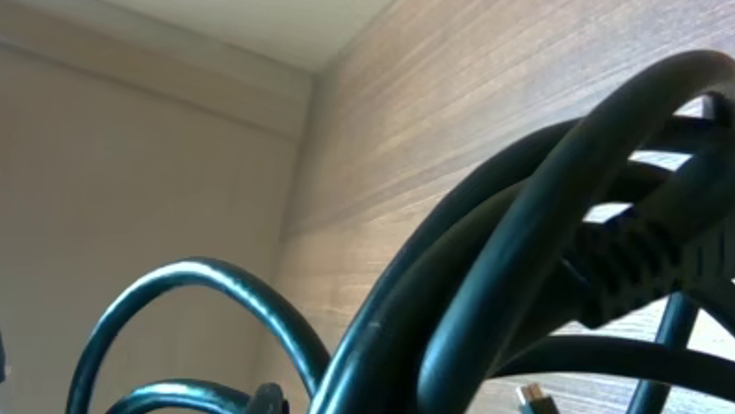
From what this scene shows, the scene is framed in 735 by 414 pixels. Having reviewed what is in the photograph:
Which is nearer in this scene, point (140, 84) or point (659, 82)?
point (659, 82)

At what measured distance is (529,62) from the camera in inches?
17.28

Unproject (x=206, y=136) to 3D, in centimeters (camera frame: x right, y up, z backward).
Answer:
(-24.0, 10.5, -88.4)

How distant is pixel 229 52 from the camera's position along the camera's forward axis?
899mm

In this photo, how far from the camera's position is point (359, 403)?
0.062 metres

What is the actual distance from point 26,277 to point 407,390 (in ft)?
2.831

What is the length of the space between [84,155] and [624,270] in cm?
86.5

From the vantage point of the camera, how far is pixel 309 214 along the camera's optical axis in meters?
0.825

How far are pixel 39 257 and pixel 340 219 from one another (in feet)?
1.404

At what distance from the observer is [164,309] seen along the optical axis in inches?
32.87

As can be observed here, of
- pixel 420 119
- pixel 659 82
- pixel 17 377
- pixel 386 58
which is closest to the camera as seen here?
pixel 659 82

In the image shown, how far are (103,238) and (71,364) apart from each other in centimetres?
17.5

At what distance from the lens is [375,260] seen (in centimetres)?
59.4

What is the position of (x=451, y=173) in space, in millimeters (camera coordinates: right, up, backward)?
(69, 28, -504)

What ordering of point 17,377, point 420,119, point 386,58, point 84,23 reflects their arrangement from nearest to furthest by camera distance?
point 420,119, point 386,58, point 17,377, point 84,23

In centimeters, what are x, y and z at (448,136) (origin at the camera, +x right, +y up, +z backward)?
(6.9, 6.1, -52.1)

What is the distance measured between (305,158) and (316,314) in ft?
0.945

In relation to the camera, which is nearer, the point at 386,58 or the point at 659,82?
the point at 659,82

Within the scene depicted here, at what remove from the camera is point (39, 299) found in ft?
2.590

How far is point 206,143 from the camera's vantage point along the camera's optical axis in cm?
88.3

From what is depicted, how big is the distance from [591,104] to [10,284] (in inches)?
29.79

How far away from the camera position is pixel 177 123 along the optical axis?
2.852 feet
